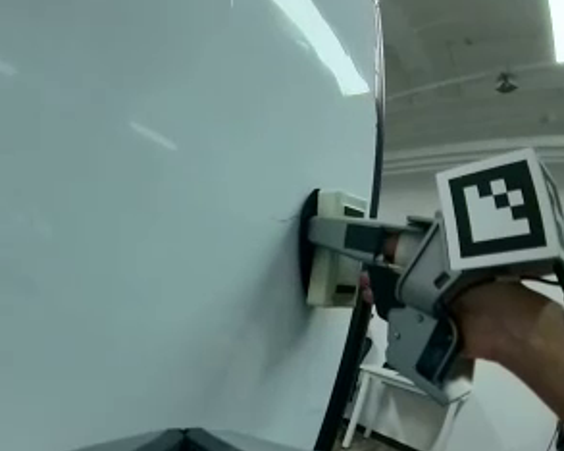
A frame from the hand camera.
Question: How far into the scene is point (393, 345), counting from the camera in cm? No need to be exact. Number only.
Answer: 23

Question: I'd like the distance from the camera to point (414, 276). In cm, please. No need to be exact. Number only.
Answer: 20

Question: Give the depth of point (416, 224) relative to the camera. In cm, please. No need to be exact. Number only.
Answer: 22

Question: How far does point (239, 357) sit from point (237, 259) in cm? No need to be exact. Number only.
Answer: 9

Question: Let me know whether point (237, 259) is farther from the camera than 10 centimeters. Reply YES or NO.
Answer: YES

Question: Estimate the camera's range to point (239, 357). In cm, please. No need to be exact. Number only.
Answer: 23

